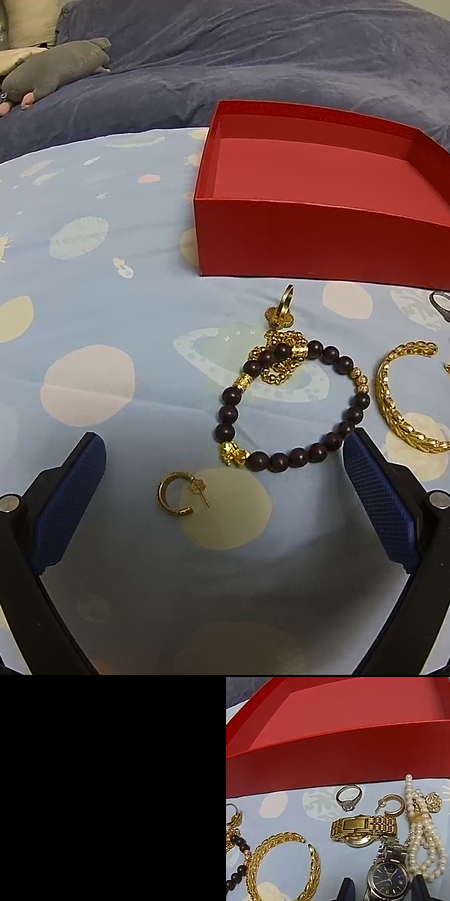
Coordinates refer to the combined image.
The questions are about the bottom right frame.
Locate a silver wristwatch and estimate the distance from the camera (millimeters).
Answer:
[387,880], 116 millimeters

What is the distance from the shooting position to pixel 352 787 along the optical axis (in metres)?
0.182

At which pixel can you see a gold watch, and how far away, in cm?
[363,829], 14.3 cm

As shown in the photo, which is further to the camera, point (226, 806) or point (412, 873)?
point (226, 806)

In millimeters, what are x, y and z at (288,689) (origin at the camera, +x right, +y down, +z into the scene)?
(-91, -174, 377)

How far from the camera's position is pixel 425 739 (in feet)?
0.455

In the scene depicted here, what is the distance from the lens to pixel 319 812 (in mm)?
175

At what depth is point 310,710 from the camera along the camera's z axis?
1.005ft

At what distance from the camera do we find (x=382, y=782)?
17.6cm

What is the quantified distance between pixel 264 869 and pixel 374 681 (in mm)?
288

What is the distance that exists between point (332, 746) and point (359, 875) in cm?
8.7

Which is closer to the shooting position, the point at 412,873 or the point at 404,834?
the point at 412,873

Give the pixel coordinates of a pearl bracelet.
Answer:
(425, 838)

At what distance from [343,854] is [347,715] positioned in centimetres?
17.6

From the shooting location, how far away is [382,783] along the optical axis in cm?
17.4

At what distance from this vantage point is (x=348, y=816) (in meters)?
0.164

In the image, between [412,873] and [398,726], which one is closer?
[412,873]

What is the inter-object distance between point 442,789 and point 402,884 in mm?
76

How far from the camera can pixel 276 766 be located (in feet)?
0.607

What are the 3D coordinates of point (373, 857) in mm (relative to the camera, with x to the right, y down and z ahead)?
(21, 41, 136)
